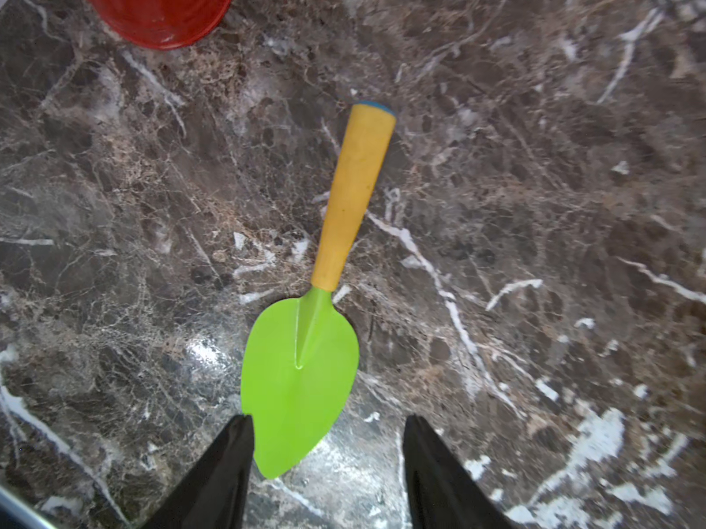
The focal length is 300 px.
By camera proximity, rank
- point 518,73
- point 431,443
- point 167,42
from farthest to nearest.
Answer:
1. point 518,73
2. point 167,42
3. point 431,443

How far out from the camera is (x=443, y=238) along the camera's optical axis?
205 mm

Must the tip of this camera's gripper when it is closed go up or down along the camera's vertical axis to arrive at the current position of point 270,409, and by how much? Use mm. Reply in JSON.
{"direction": "down", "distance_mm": 35}

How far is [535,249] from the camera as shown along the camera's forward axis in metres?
0.213

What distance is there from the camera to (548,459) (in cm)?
21.9

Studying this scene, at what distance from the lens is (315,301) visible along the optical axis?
0.185 metres

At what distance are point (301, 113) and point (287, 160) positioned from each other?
0.030 m

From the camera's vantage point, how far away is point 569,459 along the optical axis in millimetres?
221

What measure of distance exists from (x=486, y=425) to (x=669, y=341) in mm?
140

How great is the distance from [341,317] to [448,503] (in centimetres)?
13.3

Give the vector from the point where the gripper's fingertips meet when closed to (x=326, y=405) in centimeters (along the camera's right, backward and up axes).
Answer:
(-0.9, -9.5, -3.5)

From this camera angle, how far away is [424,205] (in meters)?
0.202

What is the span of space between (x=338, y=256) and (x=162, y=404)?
0.148m

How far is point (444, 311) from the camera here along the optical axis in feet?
0.676

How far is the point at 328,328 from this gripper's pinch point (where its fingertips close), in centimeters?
9.7

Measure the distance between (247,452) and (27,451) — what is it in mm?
211

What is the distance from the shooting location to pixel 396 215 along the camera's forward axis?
0.657ft

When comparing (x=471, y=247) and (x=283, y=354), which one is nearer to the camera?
(x=283, y=354)

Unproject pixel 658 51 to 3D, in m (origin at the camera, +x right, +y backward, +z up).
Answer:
(0.206, -0.220, 0.135)

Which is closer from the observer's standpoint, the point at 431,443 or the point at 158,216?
the point at 431,443

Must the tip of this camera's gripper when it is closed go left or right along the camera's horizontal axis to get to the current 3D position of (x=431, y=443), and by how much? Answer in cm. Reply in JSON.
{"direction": "right", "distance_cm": 2.9}

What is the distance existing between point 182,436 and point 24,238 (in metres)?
0.157

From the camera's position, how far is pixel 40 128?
0.170 meters

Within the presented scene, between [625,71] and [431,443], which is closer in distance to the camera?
[431,443]

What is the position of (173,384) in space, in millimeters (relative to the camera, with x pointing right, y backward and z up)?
(-118, -186, -74)

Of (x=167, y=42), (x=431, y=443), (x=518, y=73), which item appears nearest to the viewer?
(x=431, y=443)

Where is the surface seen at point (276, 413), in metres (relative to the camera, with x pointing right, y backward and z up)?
(-0.048, -0.183, -0.088)
